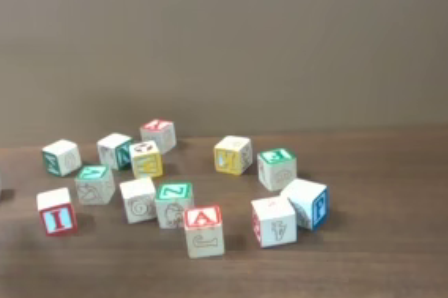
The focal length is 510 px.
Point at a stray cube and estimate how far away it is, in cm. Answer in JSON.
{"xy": [303, 193], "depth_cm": 43.9}
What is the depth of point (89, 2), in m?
0.589
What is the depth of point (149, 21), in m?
0.589
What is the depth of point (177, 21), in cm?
58.5
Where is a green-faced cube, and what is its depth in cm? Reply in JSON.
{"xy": [174, 199], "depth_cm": 45.7}
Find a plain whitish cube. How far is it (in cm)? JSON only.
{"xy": [136, 188], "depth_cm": 48.0}
